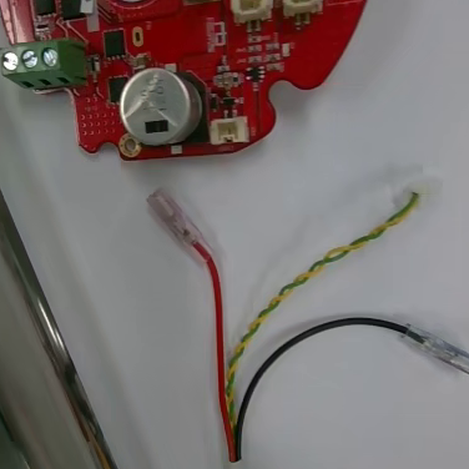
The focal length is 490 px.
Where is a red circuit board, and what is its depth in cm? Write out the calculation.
Position in the image: (183, 8)
Opposite edges: (3, 21), (358, 21)
Size in the image = 358 − 3 = 355 px
True size ≈ 8.5 cm
Distance from the camera = focal length × true size / size in the image = 490 × 8.5 / 355 = 11.7 cm
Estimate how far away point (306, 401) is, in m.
0.147
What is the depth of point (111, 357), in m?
0.148
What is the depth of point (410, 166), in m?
0.127
